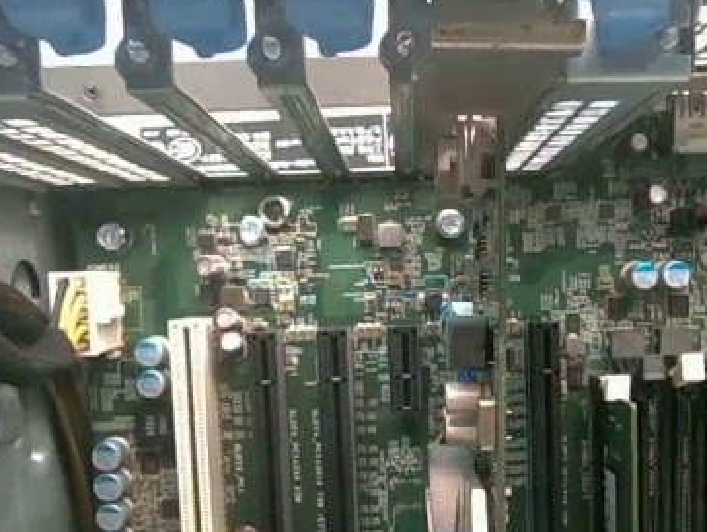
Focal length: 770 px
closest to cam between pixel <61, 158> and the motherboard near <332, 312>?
pixel <61, 158>

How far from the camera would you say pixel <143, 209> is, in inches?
about 9.2 in

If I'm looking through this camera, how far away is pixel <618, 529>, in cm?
about 20.3 cm

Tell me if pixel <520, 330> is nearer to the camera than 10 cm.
no

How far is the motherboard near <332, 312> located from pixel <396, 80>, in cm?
about 11.3 cm

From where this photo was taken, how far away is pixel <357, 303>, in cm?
about 22.9 cm

